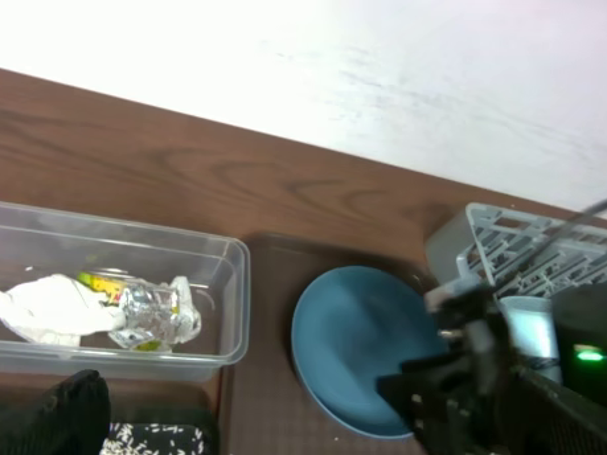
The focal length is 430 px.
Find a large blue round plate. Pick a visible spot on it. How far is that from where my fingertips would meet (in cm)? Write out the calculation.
Where the fingertips would meet: pixel (295, 390), depth ≈ 9.5 cm
Large blue round plate: pixel (365, 330), depth ≈ 55.1 cm
Ahead = object depth - fingertip depth = 55.1 - 9.5 = 45.6 cm
Right of the fingertips ≈ 8.5 cm
Down from the fingertips ≈ 8.3 cm
Total distance = √(ahead² + right² + down²) = √(45.6² + 8.5² + 8.3²) = 47.1 cm
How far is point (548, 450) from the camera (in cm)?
7.9
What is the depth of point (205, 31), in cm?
55.7
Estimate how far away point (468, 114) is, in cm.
67.0
